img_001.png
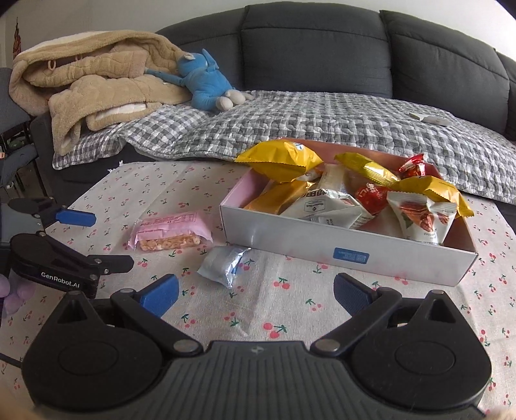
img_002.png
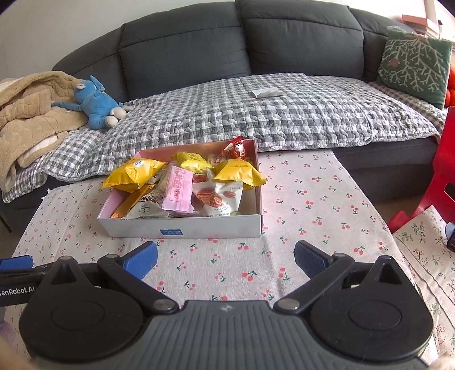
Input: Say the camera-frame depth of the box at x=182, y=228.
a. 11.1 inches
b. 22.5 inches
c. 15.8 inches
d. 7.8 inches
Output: a
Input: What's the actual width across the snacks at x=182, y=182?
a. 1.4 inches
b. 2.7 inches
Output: a
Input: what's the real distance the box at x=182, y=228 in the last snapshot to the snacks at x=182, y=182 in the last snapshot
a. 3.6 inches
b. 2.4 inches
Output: b
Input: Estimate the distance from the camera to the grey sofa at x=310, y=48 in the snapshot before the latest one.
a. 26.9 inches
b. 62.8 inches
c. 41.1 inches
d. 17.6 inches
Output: a
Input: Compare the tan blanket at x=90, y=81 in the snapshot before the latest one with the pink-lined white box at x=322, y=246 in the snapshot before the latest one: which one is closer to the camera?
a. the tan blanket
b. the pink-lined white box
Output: b
